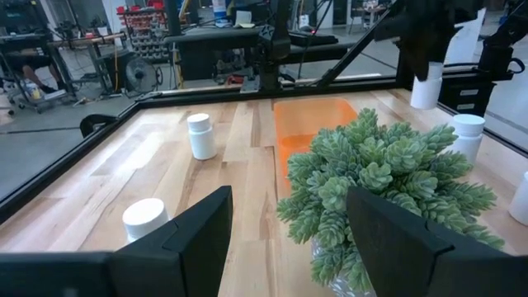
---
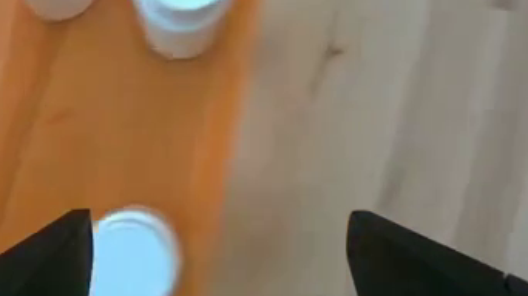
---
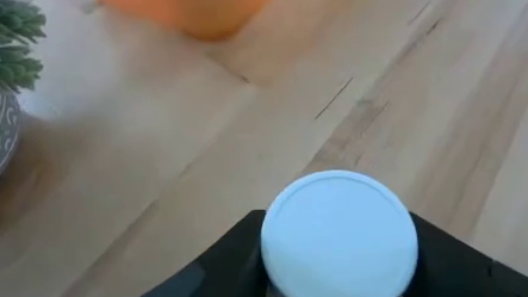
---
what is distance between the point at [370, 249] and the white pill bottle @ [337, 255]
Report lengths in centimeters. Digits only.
0.8
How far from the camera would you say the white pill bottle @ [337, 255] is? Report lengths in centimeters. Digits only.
8.5
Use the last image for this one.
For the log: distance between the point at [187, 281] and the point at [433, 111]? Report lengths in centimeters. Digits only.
16.3
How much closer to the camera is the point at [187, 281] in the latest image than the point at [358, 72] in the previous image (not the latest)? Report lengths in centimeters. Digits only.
20.7
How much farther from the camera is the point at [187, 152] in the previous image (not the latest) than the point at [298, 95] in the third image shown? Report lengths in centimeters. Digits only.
5.0
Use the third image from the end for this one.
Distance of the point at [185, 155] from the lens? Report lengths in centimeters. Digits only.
48.3
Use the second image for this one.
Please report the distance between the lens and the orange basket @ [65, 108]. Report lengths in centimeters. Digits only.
24.4
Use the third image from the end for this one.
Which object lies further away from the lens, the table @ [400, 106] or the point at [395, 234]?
table @ [400, 106]
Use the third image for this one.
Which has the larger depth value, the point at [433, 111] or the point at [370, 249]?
point at [433, 111]
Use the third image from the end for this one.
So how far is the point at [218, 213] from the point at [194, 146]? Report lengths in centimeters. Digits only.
38.9
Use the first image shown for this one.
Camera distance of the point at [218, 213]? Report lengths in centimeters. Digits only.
8.3
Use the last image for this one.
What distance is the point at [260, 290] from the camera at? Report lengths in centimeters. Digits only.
8.8
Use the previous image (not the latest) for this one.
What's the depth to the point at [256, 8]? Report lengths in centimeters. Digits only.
26.6
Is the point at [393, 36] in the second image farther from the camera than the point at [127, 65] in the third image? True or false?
true
